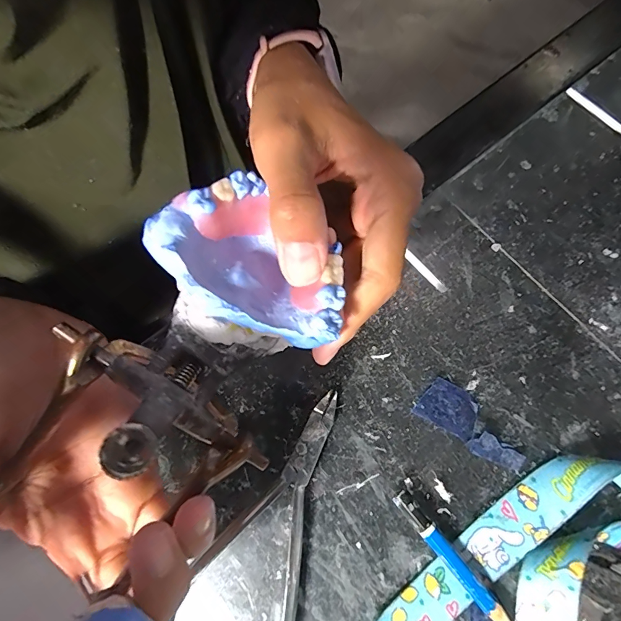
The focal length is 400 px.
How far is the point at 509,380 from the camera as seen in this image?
0.19 meters

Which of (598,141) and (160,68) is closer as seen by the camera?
(160,68)

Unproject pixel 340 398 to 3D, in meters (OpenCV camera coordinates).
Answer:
(0.014, 0.043, 0.192)

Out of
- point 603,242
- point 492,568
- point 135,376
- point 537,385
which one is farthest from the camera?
point 603,242

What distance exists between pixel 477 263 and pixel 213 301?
14.9 cm

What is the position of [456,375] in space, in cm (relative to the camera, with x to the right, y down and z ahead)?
(7.2, 3.2, 19.5)

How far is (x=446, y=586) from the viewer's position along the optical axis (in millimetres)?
167

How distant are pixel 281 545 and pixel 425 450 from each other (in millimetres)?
77

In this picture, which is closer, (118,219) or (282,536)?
(282,536)

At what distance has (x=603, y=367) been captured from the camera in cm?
19.5

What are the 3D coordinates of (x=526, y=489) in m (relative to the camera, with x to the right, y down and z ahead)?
(0.096, 0.079, 0.176)

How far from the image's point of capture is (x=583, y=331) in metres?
0.20

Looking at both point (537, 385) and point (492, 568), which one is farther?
point (537, 385)

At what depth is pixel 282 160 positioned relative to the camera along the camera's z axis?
0.14 metres

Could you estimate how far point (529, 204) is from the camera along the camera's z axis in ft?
0.73

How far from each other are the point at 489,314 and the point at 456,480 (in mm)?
83

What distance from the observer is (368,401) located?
0.19 meters

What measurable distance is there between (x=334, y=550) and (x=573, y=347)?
0.15 metres

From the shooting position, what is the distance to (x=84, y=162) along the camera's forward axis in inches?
8.62

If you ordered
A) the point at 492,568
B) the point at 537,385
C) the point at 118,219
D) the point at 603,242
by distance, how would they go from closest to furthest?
1. the point at 492,568
2. the point at 537,385
3. the point at 603,242
4. the point at 118,219

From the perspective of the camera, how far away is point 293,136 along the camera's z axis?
0.14m

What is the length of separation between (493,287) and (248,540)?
17.1cm

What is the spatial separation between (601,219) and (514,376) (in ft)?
0.34
